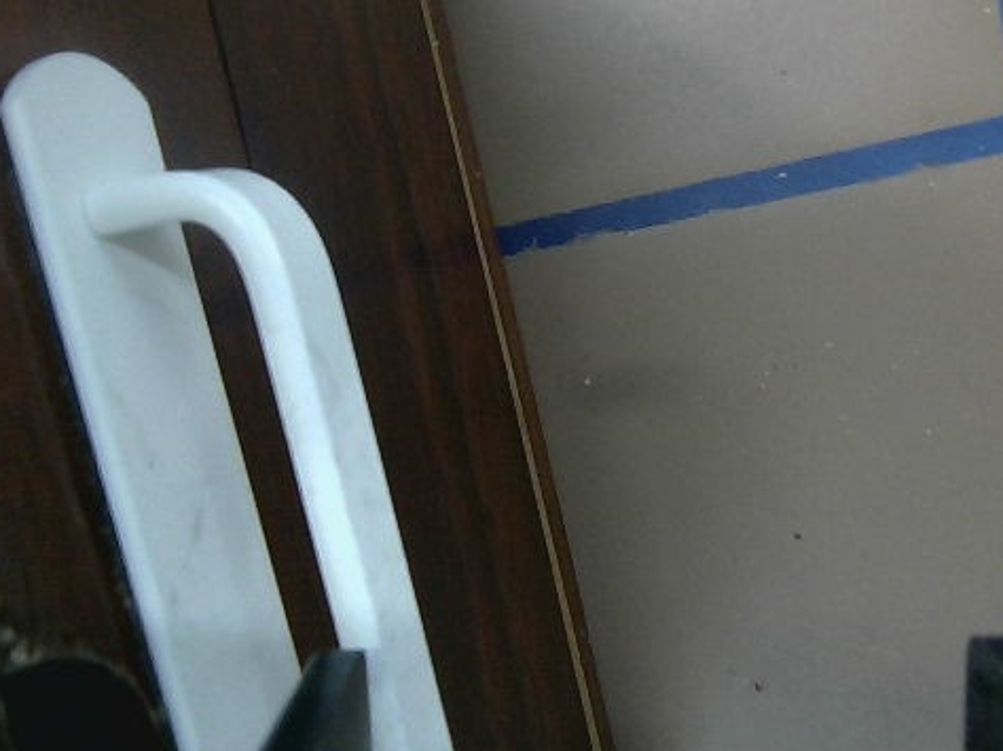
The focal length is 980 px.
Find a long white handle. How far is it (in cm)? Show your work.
Location: (106, 204)
Edge pixels: (103, 475), (364, 403)
Apparent span = √((364 − 103)² + (475 − 403)²) = 271 px
Real span ≈ 4.0 cm
Depth = focal length × real span ÷ apparent span = 980 × 4.0 ÷ 271 = 14.5 cm
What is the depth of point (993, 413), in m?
0.274
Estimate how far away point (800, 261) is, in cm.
28.3
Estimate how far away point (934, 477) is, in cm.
28.2
